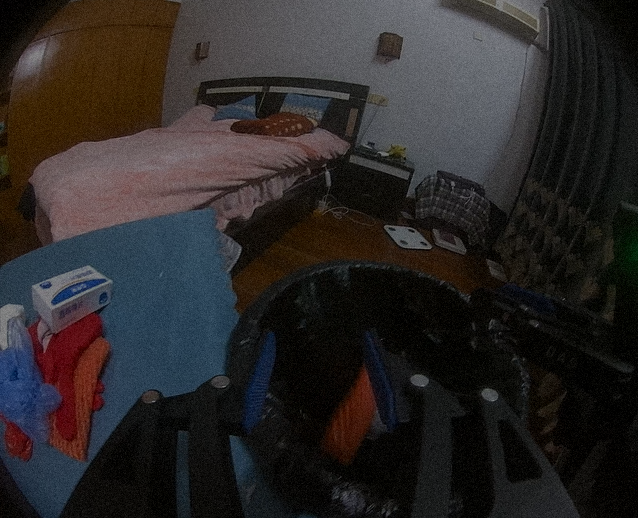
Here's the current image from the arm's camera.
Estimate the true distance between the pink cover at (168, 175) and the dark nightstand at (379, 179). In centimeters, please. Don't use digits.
One hundred forty-four centimetres
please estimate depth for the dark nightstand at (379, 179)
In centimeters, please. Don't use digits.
One hundred sixty-five centimetres
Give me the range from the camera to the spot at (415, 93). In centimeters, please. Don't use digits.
One hundred forty-nine centimetres
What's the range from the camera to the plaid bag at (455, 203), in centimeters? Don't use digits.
One hundred sixty-two centimetres
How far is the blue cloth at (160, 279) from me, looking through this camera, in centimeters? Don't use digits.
Twenty-eight centimetres
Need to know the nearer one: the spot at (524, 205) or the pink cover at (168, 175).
The pink cover at (168, 175)
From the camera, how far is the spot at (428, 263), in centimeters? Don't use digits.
One hundred forty-two centimetres
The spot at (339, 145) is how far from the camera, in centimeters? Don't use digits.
One hundred seventy-three centimetres
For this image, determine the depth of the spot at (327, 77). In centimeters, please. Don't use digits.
One hundred sixty-four centimetres
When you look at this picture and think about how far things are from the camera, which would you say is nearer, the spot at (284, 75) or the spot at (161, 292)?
The spot at (161, 292)
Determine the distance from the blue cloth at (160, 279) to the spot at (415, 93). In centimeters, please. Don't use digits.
Two hundred fourteen centimetres
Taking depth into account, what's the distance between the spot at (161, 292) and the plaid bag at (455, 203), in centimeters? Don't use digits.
One hundred ninety-two centimetres
